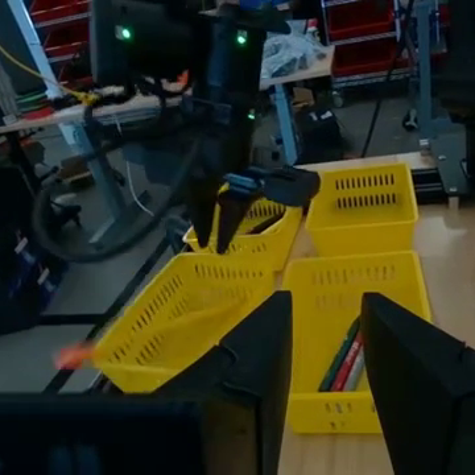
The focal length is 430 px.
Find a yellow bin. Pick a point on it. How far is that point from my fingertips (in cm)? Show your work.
Where the fingertips would meet: pixel (335, 316), depth ≈ 11.0 cm
Yellow bin: pixel (206, 290), depth ≈ 43.1 cm
Forward = object depth − fingertip depth = 43.1 − 11.0 = 32.1 cm
Right of the fingertips ≈ -10.0 cm
Down from the fingertips ≈ 3.1 cm
Straight-line distance = √(forward² + right² + down²) = √(32.1² + (-10.0)² + 3.1²) = 33.8 cm
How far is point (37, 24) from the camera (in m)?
3.709
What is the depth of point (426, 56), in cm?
204.8
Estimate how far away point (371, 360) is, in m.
0.096
